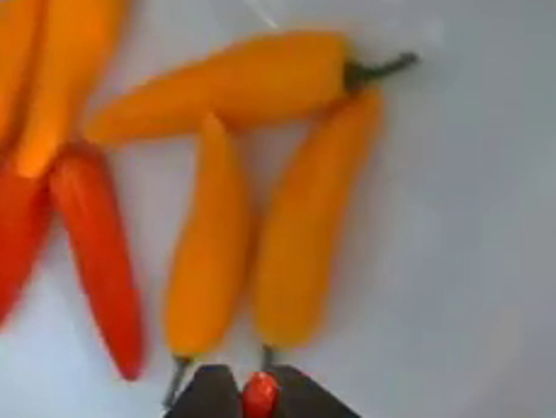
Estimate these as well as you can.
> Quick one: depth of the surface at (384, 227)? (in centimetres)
17.2 cm
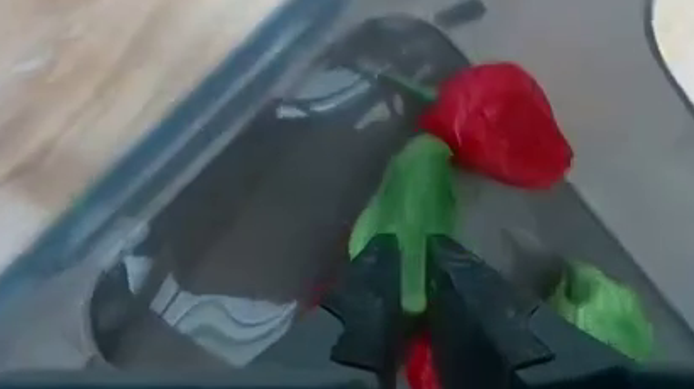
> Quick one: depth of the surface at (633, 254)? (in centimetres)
16.9 cm
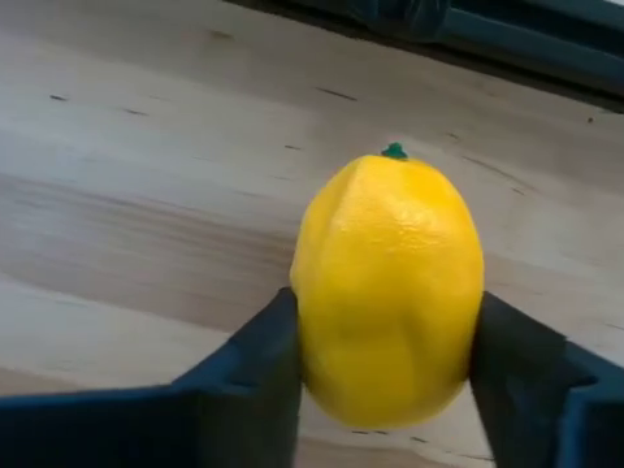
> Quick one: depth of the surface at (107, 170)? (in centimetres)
13.4 cm
